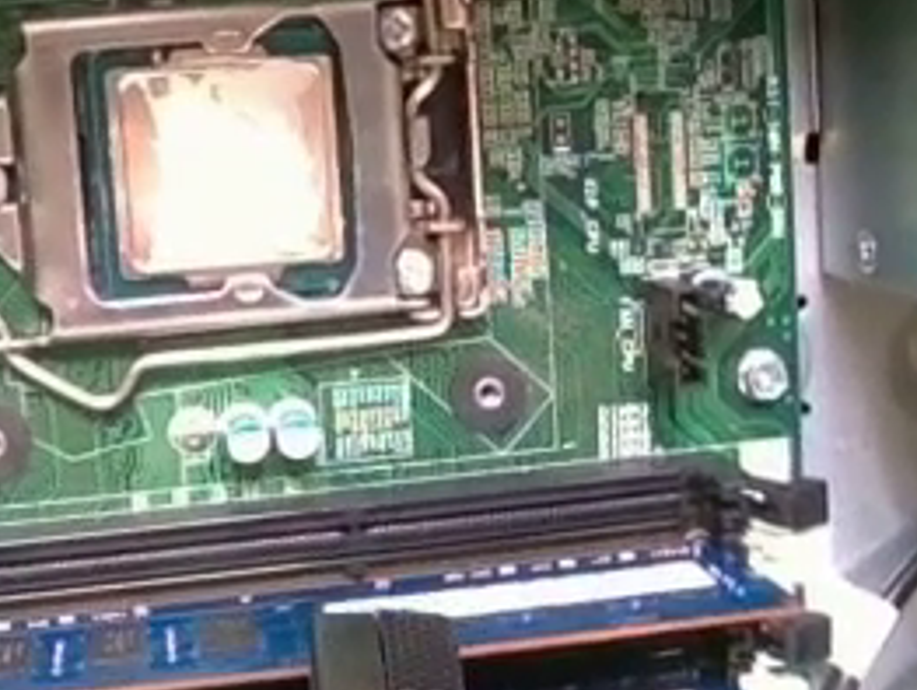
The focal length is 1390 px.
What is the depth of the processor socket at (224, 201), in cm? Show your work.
Actual size ≈ 4.6 cm
Endpoints: (205, 9), (238, 329)
Size in pixels = √((238 − 205)² + (329 − 9)²) = 322 px
Depth = focal length × actual size ÷ size in pixels = 1390 × 4.6 ÷ 322 = 19.9 cm
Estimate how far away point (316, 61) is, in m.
0.199
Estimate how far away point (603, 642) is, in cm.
20.0
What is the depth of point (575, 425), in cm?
21.3
